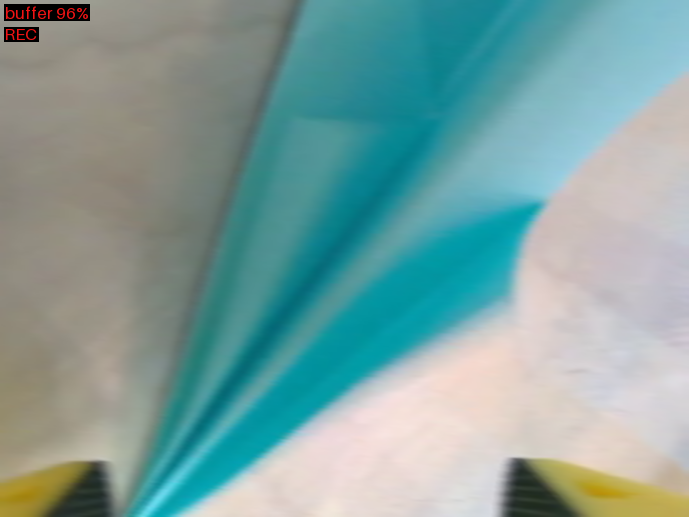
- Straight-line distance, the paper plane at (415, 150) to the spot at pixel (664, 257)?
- Around 6.8 inches, point to point.
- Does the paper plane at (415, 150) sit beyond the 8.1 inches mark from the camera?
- no
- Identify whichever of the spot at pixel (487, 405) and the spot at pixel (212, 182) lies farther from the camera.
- The spot at pixel (487, 405) is further.
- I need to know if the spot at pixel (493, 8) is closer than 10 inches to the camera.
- yes
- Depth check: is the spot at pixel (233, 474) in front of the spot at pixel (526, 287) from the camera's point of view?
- yes
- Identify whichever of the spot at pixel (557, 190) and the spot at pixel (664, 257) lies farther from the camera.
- The spot at pixel (664, 257) is deeper.
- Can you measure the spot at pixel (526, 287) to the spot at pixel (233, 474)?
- Roughly 4.0 inches.
